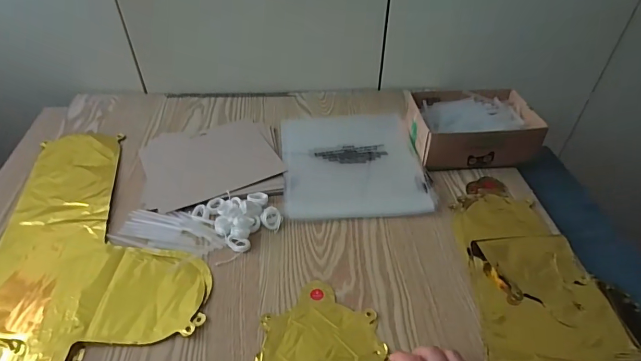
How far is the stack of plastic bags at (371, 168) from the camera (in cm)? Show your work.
Edge pixels: (284, 191), (434, 191)
True size ≈ 23.6 cm
Apparent size = 434 - 284 = 150 px
Focal length ≈ 400 px
Depth = focal length × true size / apparent size = 400 × 23.6 / 150 = 62.9 cm
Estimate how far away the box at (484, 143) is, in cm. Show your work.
Edge pixels: (408, 130), (547, 128)
True size ≈ 22.4 cm
Apparent size = √((547 - 408)² + (130 - 128)²) = 139 px
Depth = focal length × true size / apparent size = 400 × 22.4 / 139 = 64.5 cm
